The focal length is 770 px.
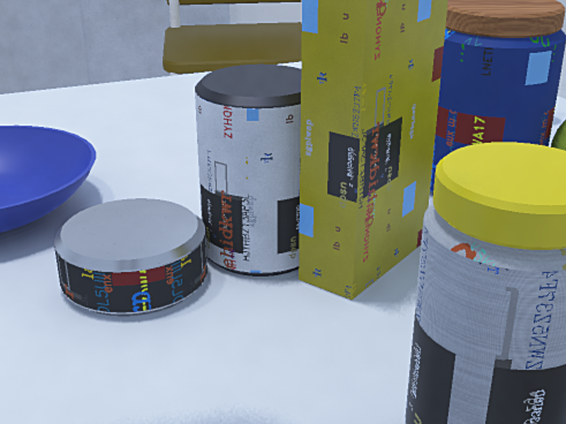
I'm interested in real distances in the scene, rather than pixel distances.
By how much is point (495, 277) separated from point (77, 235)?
10.25 inches

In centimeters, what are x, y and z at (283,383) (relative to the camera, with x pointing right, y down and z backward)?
(0.0, 8.1, -36.4)

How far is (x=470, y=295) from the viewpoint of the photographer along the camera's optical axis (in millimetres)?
242

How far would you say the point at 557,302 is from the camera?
23.6 cm

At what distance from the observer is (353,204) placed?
15.89 inches

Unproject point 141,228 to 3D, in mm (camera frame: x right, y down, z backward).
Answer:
(-80, 9, -432)

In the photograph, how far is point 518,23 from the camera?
0.479m

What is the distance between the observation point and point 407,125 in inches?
16.75

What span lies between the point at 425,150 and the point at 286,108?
9.7 cm

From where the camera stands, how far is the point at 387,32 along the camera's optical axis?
380mm

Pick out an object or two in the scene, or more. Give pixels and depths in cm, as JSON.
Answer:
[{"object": "jar", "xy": [504, 318], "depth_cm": 24.0}, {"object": "can", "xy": [250, 167], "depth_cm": 41.8}]

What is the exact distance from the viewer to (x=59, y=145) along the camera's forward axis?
0.572 meters

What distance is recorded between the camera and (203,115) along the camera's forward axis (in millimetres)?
422

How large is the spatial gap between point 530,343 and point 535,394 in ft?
0.069
